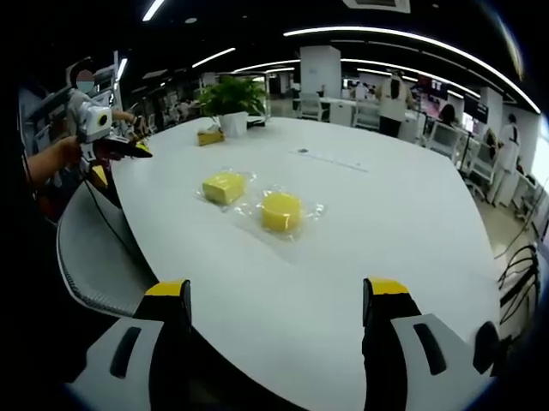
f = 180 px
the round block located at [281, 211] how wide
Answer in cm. Just about 7 cm.
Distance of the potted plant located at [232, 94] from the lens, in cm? Estimated at 73 cm.
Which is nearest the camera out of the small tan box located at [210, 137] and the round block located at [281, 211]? The round block is closer.
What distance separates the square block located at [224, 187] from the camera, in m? Its depth is about 0.38 m.
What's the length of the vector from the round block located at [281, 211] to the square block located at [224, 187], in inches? Approximately 6 in.
